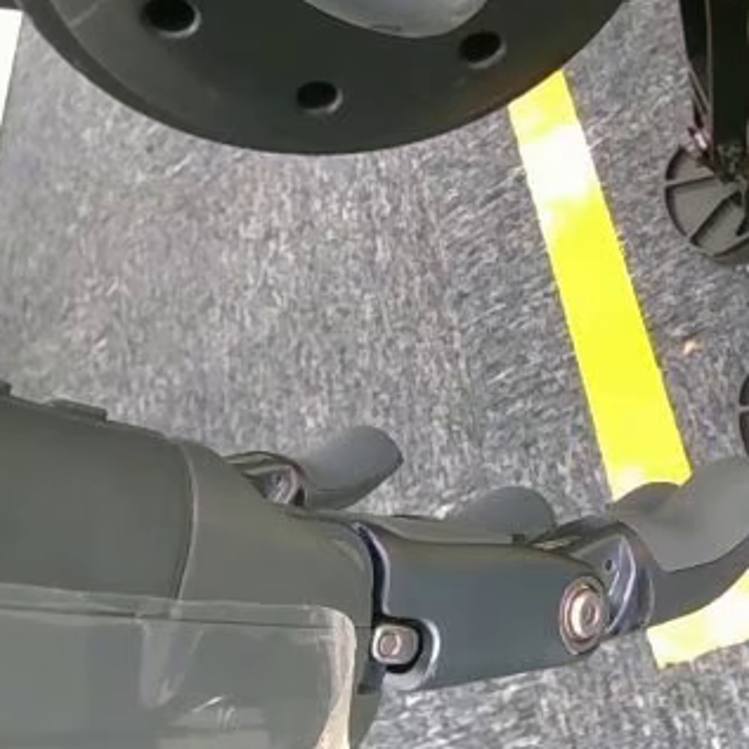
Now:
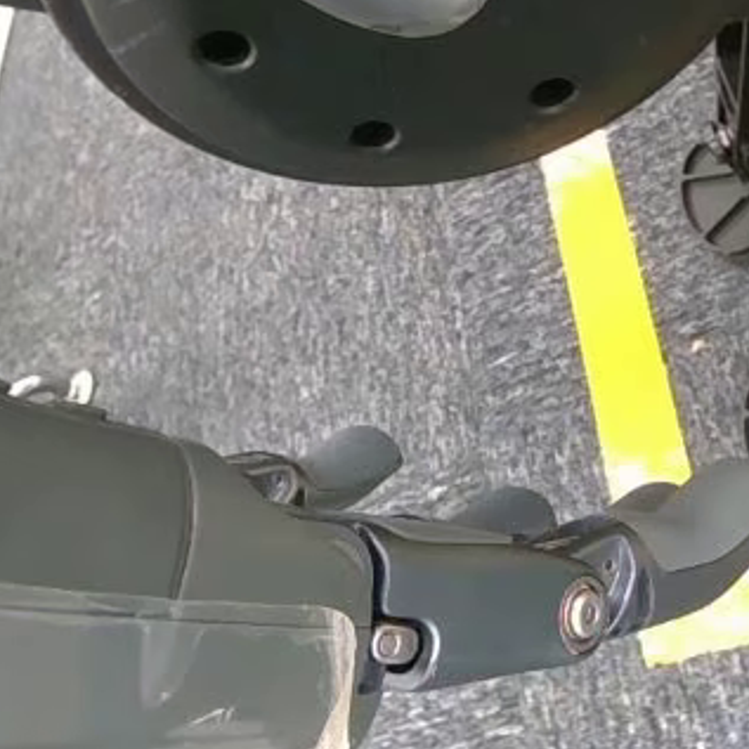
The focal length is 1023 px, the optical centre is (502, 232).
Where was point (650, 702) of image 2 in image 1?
[664, 703]
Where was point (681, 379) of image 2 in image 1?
[676, 381]
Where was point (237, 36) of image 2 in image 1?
[181, 2]
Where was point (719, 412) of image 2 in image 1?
[714, 410]
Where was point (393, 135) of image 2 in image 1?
[336, 96]
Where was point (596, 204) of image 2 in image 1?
[585, 218]
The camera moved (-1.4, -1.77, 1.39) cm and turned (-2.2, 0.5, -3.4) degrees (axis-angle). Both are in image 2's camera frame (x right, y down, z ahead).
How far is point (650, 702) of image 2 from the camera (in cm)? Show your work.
In image 1: (664, 703)
Lens distortion: small
With the camera's turn undone = (664, 703) rotated by (2.2, -0.5, 3.4) degrees = (626, 664)
Parallax in y = 664 − 702 = -38 px
Pixels from centre = 664 − 232 = 432 px
Depth = (focal length × move down − pixels from centre × move ahead) / parallax = (1023 × (-1.77) − 432 × 1.39) / (-38) = (-1810.71 − 600.48) / (-38) = -2411.19 / (-38) = 63.5 cm
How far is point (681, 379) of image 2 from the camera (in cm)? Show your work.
In image 1: (676, 381)
Lens distortion: small
With the camera's turn undone = (676, 381) rotated by (2.2, -0.5, 3.4) degrees = (658, 351)
Parallax in y = 351 − 379 = -28 px
Pixels from centre = 351 − 232 = 119 px
Depth = (focal length × move down − pixels from centre × move ahead) / parallax = (1023 × (-1.77) − 119 × 1.39) / (-28) = (-1810.71 − 165.41) / (-28) = -1976.12 / (-28) = 70.6 cm
